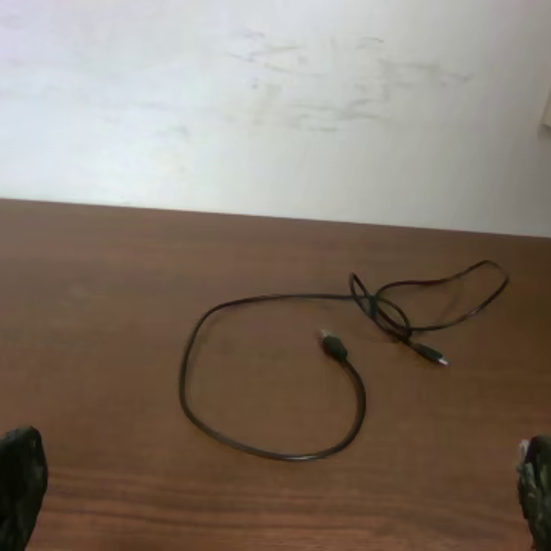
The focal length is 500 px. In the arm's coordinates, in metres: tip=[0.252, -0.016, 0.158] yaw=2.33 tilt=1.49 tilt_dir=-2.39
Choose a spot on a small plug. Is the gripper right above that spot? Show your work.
Small plug: at (331, 343)
Where the gripper would land: below the picture
Error right in the picture ~ 0.044 m
Error up in the picture ~ 0.257 m
Picture right, in the arm's axes = (cos(yaw), sin(yaw)) = (cos(2.33), sin(2.33)) = (-0.688, 0.725)
Picture up, in the arm's axes = (-sin(yaw), cos(yaw)) = (-0.725, -0.688)
Move = error right * picture right + error up * picture up = 0.044 * (-0.688, 0.725) + 0.257 * (-0.725, -0.688) = (-0.217, -0.145) m
Target = tip + move = (0.252, -0.016) + (-0.217, -0.145) = (0.035, -0.161) m
Length of the move = sqrt((-0.217)**2 + (-0.145)**2) = 0.261 m
Lined up (within 0.02 m)? 0.261 >= 0.02, so no
